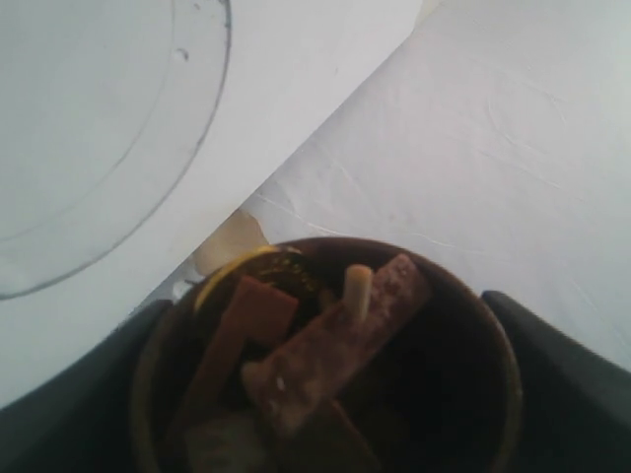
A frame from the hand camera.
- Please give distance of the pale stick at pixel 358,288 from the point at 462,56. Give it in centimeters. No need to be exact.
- My estimate is 109 centimetres.
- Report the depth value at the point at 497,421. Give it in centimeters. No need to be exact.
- That's 10 centimetres.
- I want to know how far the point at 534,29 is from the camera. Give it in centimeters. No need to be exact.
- Around 119 centimetres.
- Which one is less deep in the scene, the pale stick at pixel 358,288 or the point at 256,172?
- I'd say the pale stick at pixel 358,288.
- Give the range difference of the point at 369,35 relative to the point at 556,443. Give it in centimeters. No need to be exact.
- Around 65 centimetres deeper.
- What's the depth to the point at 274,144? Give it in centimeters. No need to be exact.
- Roughly 66 centimetres from the viewpoint.
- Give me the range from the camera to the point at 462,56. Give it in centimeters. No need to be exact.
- 108 centimetres from the camera.
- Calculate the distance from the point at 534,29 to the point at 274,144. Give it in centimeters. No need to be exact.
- Close to 86 centimetres.
